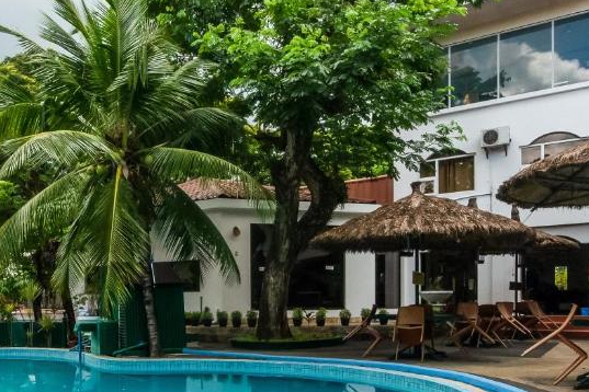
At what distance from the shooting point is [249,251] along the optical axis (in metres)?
18.2

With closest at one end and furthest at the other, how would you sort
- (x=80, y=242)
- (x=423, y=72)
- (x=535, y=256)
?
(x=80, y=242) → (x=423, y=72) → (x=535, y=256)

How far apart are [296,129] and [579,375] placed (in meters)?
6.45

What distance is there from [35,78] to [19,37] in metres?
0.72

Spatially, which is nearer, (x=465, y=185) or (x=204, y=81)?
(x=204, y=81)

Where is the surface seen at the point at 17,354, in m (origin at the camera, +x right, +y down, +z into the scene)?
(-5.74, 3.27, 14.09)

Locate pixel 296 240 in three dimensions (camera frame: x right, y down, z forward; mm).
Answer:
(32, 889, 14004)

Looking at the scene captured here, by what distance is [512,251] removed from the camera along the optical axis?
1463 centimetres

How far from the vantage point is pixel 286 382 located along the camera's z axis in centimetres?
1031

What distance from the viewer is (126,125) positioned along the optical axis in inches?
446

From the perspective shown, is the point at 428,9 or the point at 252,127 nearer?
the point at 428,9

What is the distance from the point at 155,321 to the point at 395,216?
179 inches

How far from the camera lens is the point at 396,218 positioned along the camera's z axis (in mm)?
12055

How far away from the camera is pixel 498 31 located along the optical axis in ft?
61.1

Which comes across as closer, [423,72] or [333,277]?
[423,72]

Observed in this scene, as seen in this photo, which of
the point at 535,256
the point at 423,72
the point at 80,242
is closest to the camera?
the point at 80,242

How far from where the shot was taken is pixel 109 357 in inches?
470

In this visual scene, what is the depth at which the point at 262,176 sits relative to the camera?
47.3 ft

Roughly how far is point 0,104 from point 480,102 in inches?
481

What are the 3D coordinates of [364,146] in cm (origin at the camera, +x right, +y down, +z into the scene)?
(134, -97, 1359)

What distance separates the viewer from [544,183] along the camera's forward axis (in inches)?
339

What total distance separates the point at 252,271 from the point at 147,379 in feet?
25.2

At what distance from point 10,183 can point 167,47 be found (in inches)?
218
